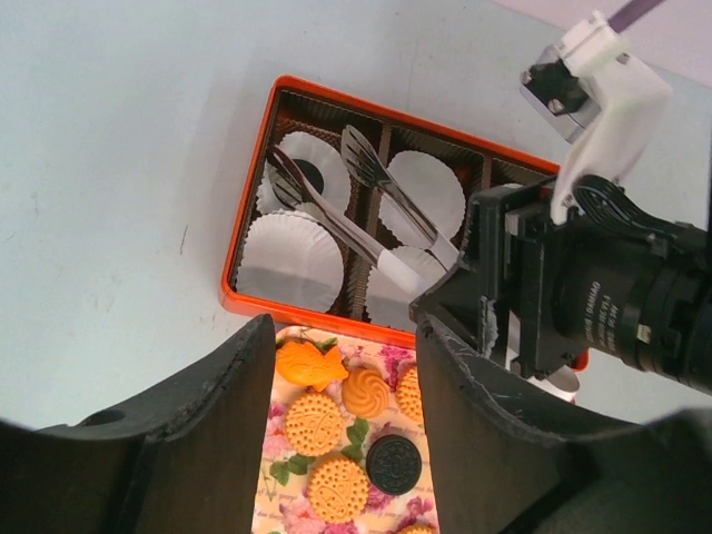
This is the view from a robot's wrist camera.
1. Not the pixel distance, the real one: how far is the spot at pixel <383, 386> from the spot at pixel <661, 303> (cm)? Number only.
25.4
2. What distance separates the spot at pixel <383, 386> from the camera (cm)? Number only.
40.3
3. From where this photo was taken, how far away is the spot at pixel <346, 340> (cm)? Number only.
40.7
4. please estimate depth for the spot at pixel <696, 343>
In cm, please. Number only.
17.5
